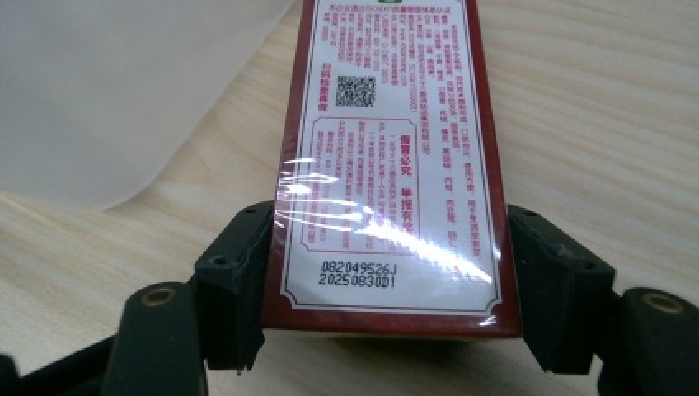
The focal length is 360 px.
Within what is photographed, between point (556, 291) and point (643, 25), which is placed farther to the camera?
point (643, 25)

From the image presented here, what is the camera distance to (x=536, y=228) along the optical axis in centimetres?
7.5

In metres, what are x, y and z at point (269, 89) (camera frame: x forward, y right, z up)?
(0.139, -0.031, 0.042)

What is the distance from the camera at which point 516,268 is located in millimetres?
78

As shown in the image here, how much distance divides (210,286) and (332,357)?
0.054 meters

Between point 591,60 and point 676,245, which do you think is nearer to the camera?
point 676,245

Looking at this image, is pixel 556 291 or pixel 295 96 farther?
pixel 295 96

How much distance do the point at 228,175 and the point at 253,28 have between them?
0.067 metres

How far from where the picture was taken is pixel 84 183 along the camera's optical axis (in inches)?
4.91

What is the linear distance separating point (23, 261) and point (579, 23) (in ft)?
0.744

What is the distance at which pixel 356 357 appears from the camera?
103 millimetres

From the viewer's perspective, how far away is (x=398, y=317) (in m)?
0.072

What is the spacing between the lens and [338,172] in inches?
3.34

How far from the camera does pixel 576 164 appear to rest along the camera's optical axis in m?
0.126

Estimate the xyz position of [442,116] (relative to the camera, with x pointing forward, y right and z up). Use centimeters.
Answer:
(8.9, 2.3, 2.0)

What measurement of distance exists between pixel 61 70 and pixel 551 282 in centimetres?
18.5

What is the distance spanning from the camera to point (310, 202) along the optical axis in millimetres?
82

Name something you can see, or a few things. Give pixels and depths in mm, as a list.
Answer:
- long red box (388, 157): 86 mm
